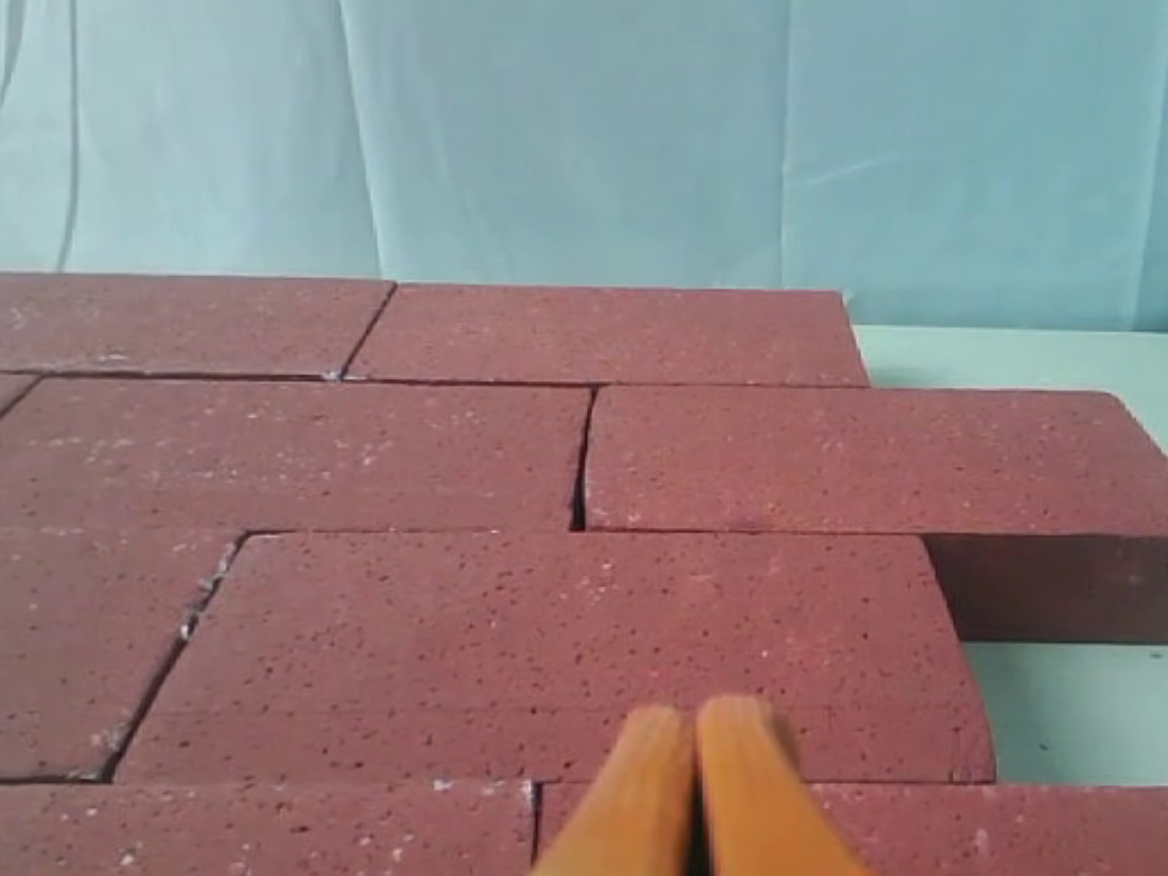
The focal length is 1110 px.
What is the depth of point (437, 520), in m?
0.402
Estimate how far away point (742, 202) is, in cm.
65.3
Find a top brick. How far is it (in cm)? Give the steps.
Location: (441, 333)
Endpoints: (374, 333), (853, 337)
Size in pixels = sqrt((853 - 374)^2 + (337 - 333)^2) = 479 px
Physical size ≈ 23.3 cm
Distance from the camera = focal length * physical size / size in pixels = 1110 * 23.3 / 479 = 54.0 cm
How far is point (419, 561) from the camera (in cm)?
37.7
